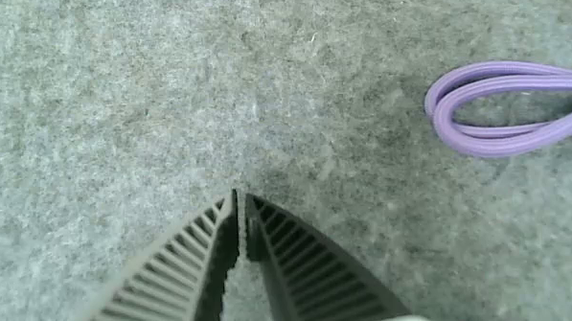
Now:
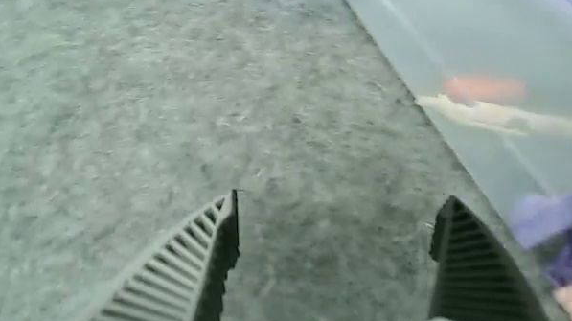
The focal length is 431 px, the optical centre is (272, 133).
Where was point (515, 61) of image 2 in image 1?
out of view
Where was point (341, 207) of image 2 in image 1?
[413, 76]
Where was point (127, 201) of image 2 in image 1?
[160, 79]
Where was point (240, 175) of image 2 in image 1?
[288, 43]
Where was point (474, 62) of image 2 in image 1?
out of view
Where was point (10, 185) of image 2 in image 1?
[29, 65]
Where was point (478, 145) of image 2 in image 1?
out of view
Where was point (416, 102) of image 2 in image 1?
out of view
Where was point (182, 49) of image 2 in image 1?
out of view
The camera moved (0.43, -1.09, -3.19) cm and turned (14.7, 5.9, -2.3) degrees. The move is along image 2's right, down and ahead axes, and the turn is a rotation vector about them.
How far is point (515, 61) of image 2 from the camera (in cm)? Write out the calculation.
In image 1: out of view, so can't triangulate
Depth by eye: about 25.4 cm
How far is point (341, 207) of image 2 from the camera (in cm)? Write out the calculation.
In image 1: (413, 76)
Lens distortion: small
Corrected for the turn = (413, 76) rotated by (-14.7, -5.9, 2.3) degrees = (365, 192)
Disparity in x = 365 - 341 = 24 px
Pixels from centre = 365 - 272 = 93 px
Depth = (focal length * move right - pixels from centre * move ahead) / disparity = (431 * 0.43 - 93 * (-3.19)) / 24 = (185.33 - (-296.67)) / 24 = 482 / 24 = 20.1 cm
